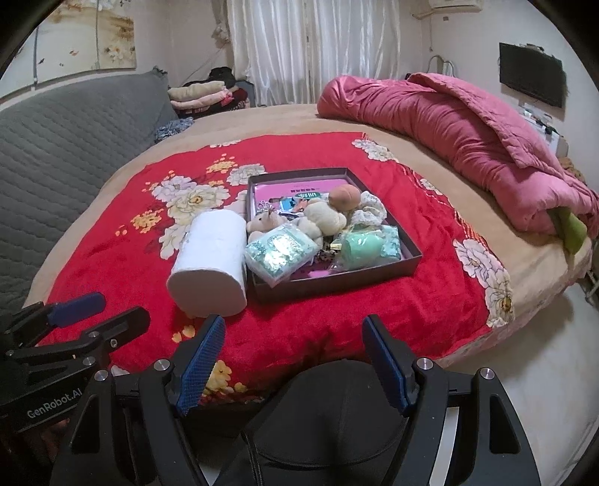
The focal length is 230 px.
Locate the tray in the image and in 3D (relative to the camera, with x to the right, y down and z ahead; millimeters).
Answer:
[410, 261], at (154, 8, 281)

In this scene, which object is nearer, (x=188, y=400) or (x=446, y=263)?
(x=188, y=400)

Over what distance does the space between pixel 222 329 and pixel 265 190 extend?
40.4 centimetres

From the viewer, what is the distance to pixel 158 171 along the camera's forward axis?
653 mm

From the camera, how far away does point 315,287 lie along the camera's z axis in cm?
27.1

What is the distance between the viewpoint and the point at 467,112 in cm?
47.3

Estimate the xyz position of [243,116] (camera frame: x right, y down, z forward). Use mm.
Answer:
(-343, -918, 1295)

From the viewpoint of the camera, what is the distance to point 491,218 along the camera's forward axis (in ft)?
1.285

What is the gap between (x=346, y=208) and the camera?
0.314 m

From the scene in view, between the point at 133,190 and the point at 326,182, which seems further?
the point at 133,190

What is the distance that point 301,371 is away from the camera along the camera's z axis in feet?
0.785

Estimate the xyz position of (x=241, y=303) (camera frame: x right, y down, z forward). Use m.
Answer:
(-0.063, 0.055, 0.260)

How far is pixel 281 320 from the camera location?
0.840ft

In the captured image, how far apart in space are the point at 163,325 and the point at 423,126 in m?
0.975

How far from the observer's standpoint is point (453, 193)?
469 mm

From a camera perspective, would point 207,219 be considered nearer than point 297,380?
No

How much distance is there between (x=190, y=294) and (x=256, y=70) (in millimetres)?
2913

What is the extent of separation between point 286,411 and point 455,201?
0.541 meters
